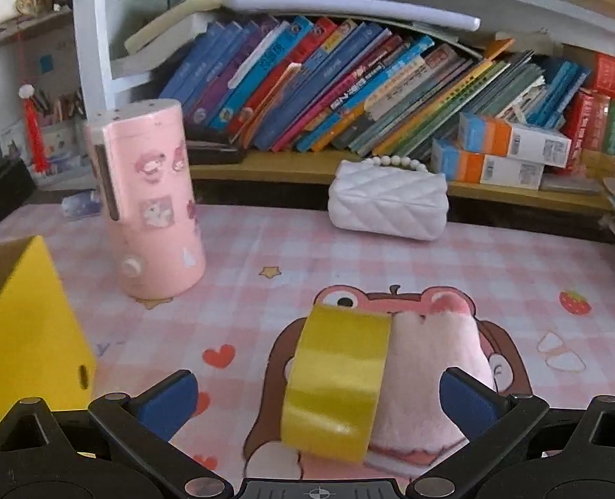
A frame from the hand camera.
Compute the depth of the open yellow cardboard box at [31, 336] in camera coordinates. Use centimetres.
The camera is 17.0 centimetres from the open yellow cardboard box at [31, 336].
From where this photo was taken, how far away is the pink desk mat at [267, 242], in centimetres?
The depth is 41.0 centimetres.
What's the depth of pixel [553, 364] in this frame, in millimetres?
Somewhere near 259 millimetres.
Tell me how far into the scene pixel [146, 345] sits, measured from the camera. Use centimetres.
Maybe 28.5 centimetres.
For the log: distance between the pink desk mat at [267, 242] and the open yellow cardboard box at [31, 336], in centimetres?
Roughly 26.9 centimetres in a straight line.
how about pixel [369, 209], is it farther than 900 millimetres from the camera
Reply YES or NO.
NO.
